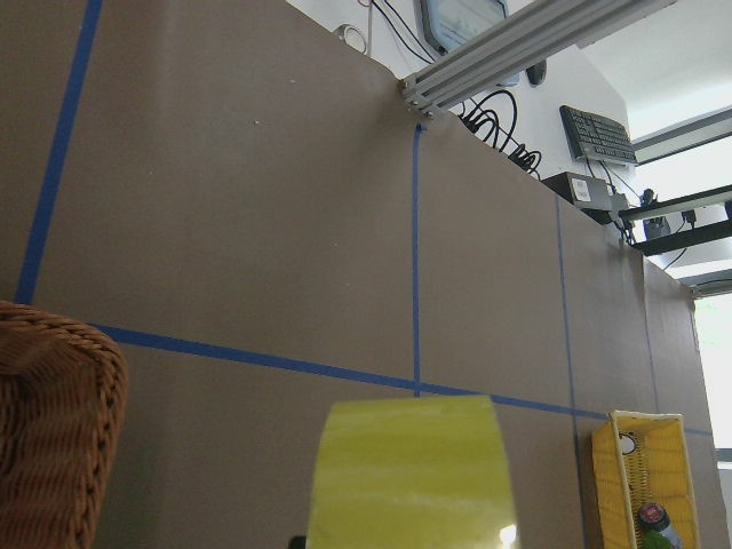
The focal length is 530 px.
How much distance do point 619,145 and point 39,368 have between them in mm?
1619

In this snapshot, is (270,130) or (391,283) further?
(391,283)

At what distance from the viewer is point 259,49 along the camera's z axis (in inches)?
21.57

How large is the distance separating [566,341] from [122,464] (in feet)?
2.419

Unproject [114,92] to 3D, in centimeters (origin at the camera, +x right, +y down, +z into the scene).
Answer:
(-20.4, -15.0, 43.1)

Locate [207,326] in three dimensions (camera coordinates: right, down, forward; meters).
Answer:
(-0.133, 0.042, 0.447)

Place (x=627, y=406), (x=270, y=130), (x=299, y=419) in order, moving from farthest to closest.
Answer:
(x=627, y=406) → (x=270, y=130) → (x=299, y=419)

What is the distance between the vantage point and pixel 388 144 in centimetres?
66.7

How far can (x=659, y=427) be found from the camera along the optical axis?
39.58 inches

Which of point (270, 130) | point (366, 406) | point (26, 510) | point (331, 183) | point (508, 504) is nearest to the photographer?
point (508, 504)

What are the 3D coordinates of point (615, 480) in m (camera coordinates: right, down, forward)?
(0.383, 0.313, 0.812)

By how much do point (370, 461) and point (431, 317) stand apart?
1.662 ft

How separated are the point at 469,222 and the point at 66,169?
52.3cm

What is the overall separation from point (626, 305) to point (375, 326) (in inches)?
30.25

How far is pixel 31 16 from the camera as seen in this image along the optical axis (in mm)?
396

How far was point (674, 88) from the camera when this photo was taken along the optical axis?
8.269ft

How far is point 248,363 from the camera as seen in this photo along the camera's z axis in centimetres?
46.7

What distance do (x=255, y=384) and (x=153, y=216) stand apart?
0.546ft

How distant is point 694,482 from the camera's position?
1217 mm

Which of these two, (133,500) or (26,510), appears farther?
(133,500)

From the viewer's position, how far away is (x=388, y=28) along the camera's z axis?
0.903m

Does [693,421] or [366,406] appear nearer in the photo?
[366,406]

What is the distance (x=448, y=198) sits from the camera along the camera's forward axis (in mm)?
739
